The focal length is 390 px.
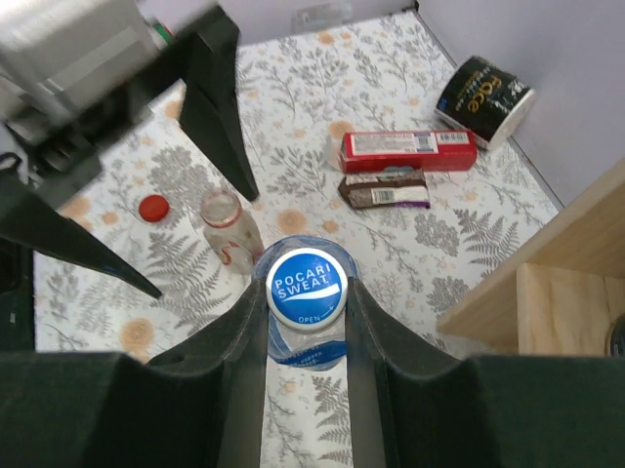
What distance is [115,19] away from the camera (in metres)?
0.111

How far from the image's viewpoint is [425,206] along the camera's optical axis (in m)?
0.535

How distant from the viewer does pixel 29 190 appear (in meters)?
0.153

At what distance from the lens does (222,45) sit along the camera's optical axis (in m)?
0.186

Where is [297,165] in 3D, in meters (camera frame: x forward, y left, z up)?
(0.571, 0.023, 0.109)

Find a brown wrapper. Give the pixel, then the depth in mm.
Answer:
(383, 190), 529 mm

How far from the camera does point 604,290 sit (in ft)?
0.858

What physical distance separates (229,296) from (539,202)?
454mm

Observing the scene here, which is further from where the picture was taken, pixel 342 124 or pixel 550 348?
pixel 342 124

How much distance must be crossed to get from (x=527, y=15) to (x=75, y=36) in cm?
61.0

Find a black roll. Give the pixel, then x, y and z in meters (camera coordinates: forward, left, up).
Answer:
[483, 97], at (0.525, -0.236, 0.194)

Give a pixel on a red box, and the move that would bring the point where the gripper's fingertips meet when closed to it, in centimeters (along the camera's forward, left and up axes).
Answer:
(410,150), offset (38.6, -13.8, 14.2)

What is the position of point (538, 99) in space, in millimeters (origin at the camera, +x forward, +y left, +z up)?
(545, -324, 199)

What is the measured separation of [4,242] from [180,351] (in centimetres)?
56.6

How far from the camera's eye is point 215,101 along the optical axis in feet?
0.699

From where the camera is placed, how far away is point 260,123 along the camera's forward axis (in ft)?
1.997

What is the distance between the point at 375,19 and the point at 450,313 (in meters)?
0.597

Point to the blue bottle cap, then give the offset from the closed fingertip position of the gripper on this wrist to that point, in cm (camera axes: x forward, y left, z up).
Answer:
(305,287), offset (-2.0, 0.1, 0.3)

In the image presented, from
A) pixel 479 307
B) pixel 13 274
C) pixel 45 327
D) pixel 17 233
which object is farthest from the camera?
pixel 13 274

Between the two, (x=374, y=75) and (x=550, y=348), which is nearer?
(x=550, y=348)

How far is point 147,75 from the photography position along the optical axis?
0.570ft
